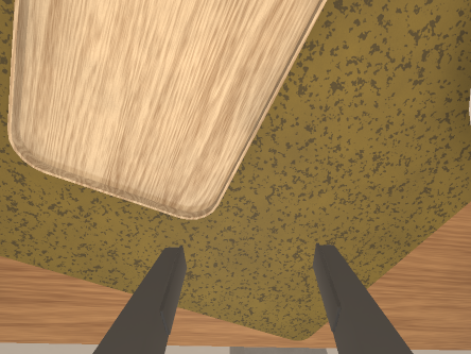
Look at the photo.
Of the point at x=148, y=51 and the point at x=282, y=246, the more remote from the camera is the point at x=282, y=246.
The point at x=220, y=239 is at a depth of 25.1 centimeters.
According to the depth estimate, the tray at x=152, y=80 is 17.8 centimeters from the camera.
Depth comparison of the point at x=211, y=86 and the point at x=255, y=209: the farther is the point at x=255, y=209.
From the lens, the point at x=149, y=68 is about 17.4 centimeters away.
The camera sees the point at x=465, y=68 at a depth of 17.9 centimeters.
